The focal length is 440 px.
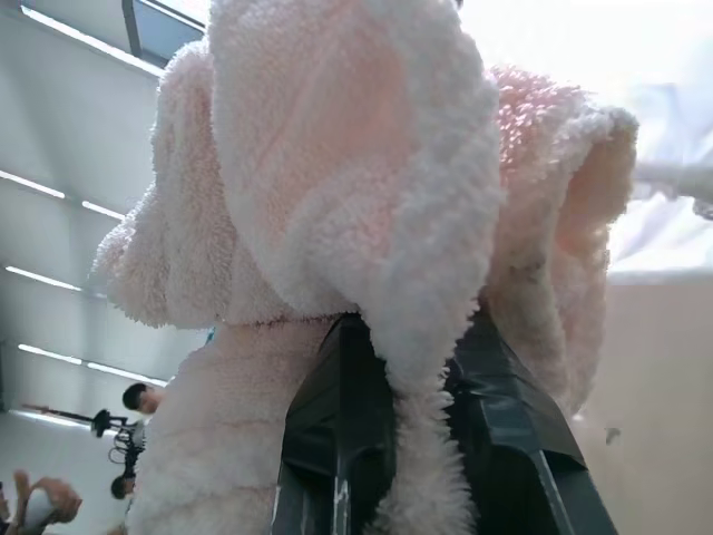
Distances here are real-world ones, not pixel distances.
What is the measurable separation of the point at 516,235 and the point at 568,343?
4.0 cm

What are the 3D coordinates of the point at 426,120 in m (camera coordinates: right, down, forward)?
(0.010, -0.020, 0.061)

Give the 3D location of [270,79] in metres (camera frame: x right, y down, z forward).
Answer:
(-0.014, -0.032, 0.074)

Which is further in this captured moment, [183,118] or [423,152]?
[183,118]

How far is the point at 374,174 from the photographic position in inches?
2.60

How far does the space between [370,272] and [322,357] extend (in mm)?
17

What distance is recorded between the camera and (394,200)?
0.062m

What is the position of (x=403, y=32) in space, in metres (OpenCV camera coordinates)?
(0.007, -0.033, 0.060)

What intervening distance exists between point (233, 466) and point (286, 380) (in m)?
0.018

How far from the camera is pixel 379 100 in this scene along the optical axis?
0.066m

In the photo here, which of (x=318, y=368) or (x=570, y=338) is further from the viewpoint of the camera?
(x=570, y=338)

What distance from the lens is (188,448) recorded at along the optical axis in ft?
0.265

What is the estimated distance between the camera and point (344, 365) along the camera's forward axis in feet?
0.204

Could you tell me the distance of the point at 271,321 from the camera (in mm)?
96

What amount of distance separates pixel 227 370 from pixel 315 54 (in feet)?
0.212

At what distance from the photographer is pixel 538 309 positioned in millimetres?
79

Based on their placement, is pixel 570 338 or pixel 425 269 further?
pixel 570 338

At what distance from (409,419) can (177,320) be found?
0.066 metres

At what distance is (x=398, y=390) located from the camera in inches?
2.42

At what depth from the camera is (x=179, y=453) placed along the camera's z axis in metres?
0.081

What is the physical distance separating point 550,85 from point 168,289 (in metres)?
0.088
